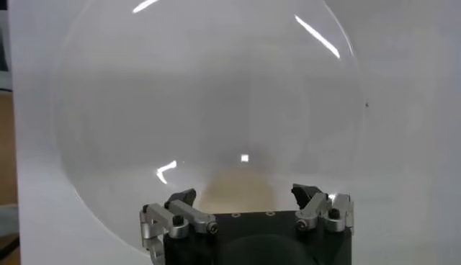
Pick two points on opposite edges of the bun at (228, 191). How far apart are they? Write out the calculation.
Actual size ≈ 8.0 cm
Opposite edges: (203, 191), (274, 191)
Size in the image = 274 − 203 = 71 px
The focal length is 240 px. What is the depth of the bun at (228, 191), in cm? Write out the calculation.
Depth = focal length × actual size ÷ size in the image = 240 × 8.0 ÷ 71 = 27.0 cm
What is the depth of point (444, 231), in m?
0.315
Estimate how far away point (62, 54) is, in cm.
22.3
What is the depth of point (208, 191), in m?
0.258
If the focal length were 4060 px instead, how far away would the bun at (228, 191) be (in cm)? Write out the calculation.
Depth = focal length × actual size ÷ size in the image = 4060 × 8.0 ÷ 71 = 457.5 cm
